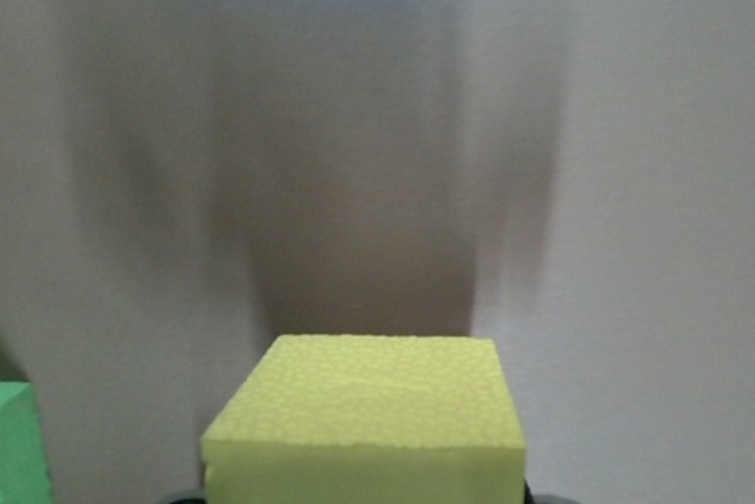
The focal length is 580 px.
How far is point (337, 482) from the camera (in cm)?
10.4
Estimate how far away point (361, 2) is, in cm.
16.3
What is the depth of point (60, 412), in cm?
19.5
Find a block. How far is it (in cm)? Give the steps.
Position in the image: (365, 453)
Opposite edges: (207, 474), (524, 474)
Size in the image = 524 - 207 = 317 px
True size ~ 5.8 cm
Depth = focal length * true size / size in the image = 580 * 5.8 / 317 = 10.6 cm
